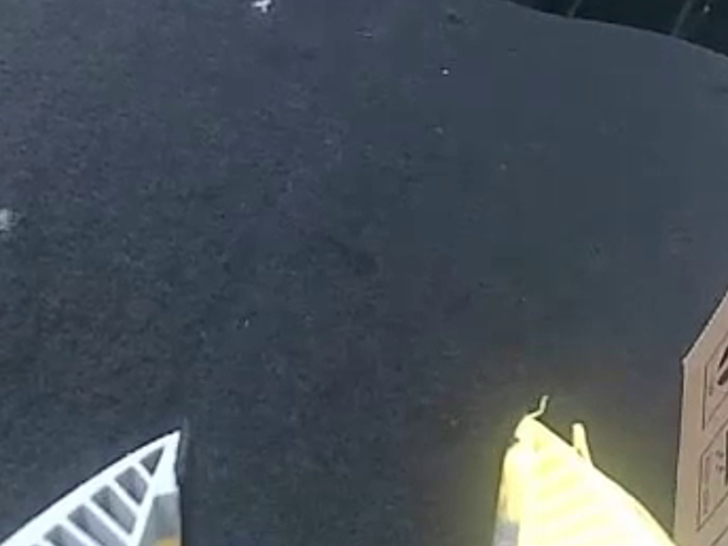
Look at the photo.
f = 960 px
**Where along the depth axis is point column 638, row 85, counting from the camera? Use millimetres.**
411 millimetres

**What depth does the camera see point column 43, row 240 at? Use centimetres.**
28.8 centimetres

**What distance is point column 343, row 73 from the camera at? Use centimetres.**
38.3 centimetres

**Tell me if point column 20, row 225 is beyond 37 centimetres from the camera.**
no

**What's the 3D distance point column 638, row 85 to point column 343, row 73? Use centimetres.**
12.4 centimetres

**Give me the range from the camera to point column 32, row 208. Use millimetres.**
297 millimetres

